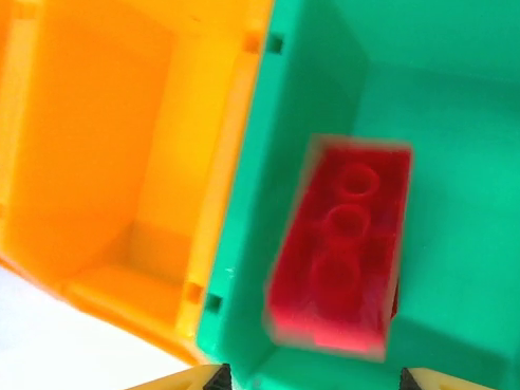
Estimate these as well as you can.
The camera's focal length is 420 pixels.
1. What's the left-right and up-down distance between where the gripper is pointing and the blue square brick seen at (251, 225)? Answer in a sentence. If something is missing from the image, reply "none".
none
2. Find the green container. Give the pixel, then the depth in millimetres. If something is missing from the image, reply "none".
(469, 119), 180 millimeters
